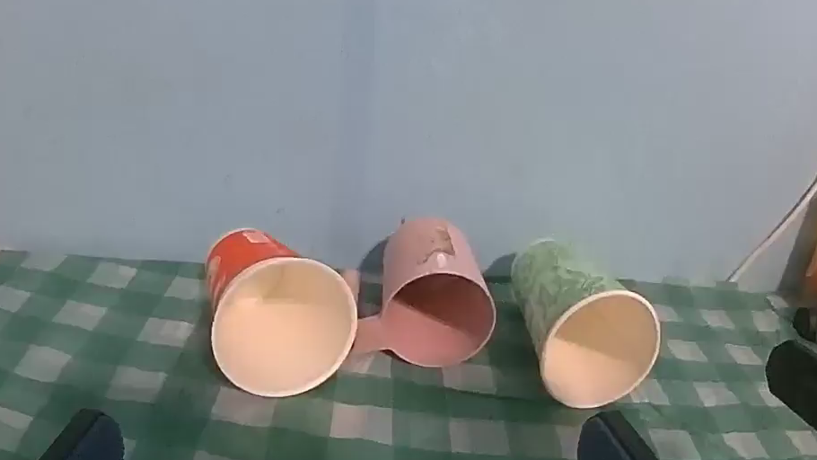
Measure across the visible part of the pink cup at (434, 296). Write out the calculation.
Physical size ~ 10.2 cm
Opposite edges: (416, 365), (453, 225)
Size in the image = sqrt((453 - 416)**2 + (365 - 225)**2) = 145 px
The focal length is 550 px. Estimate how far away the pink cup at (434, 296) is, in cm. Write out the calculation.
Distance = focal length * physical size / size in the image = 550 * 10.2 / 145 = 38.7 cm
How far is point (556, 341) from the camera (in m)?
0.394
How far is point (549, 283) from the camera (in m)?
0.358
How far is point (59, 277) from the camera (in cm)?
40.7
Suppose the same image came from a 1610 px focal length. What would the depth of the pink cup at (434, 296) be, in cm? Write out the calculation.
Distance = focal length * physical size / size in the image = 1610 * 10.2 / 145 = 113.3 cm
